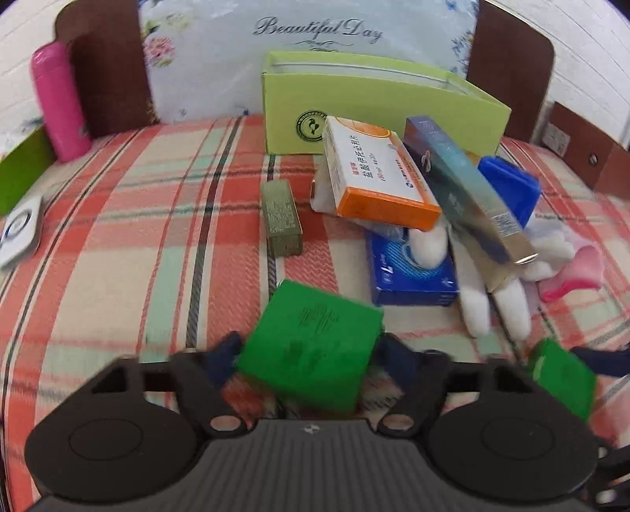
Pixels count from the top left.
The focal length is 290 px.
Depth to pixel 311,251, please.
20.6 centimetres
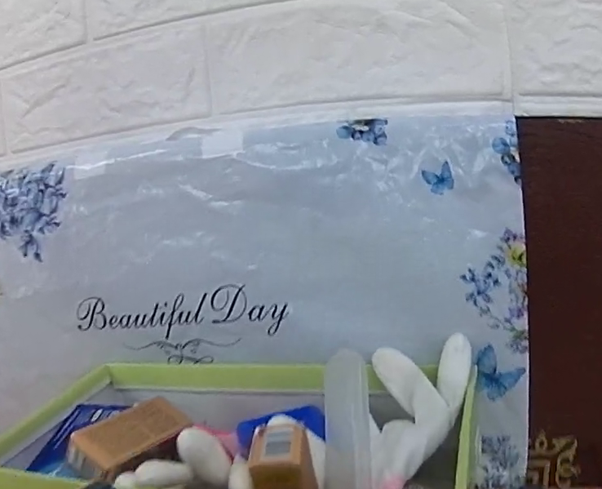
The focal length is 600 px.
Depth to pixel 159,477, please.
26.6 centimetres
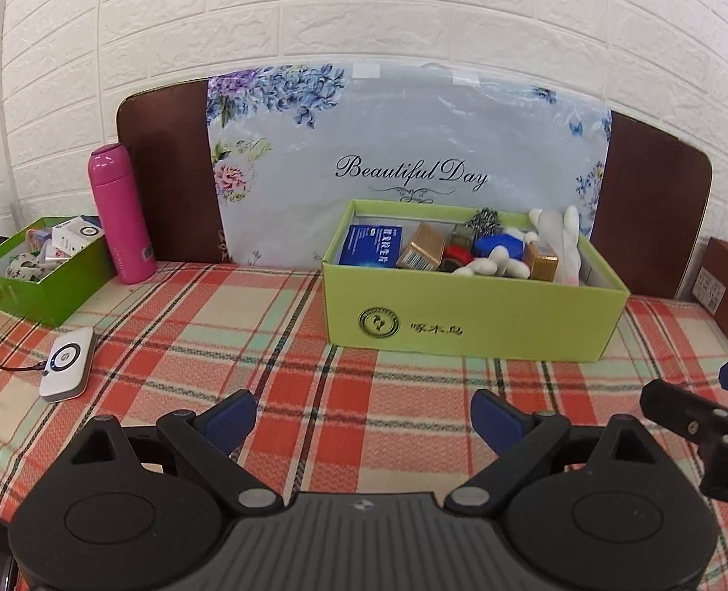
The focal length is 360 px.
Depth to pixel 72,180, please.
45.0 centimetres
